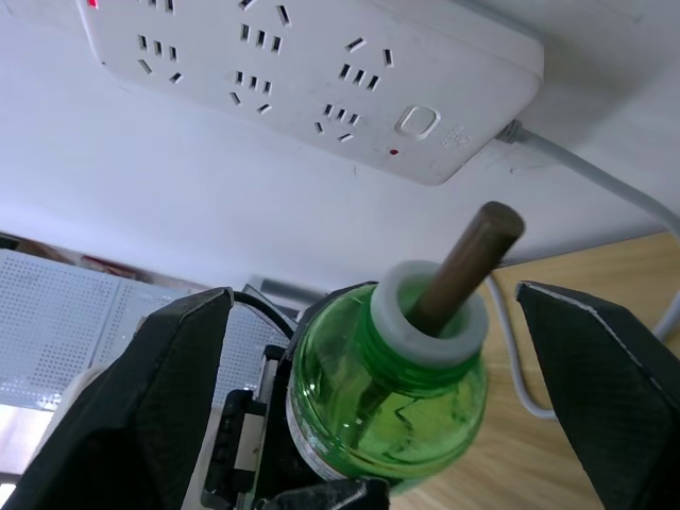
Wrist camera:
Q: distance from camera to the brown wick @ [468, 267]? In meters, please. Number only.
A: 0.069
